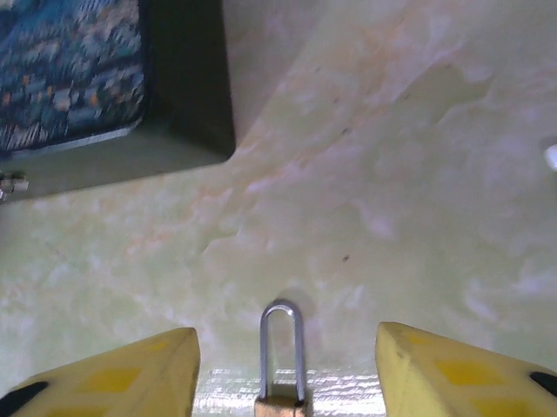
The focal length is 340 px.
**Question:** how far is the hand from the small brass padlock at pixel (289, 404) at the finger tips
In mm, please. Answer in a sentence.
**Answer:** The gap from the gripper tips to the small brass padlock at pixel (289, 404) is around 124 millimeters.

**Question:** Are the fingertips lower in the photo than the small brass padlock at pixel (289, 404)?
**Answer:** No.

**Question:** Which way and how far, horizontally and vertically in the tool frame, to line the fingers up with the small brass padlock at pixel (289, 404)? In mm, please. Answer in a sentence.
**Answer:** The alignment correction needed for the small brass padlock at pixel (289, 404) in gripper coordinates is 3 millimeters right and 109 millimeters down.

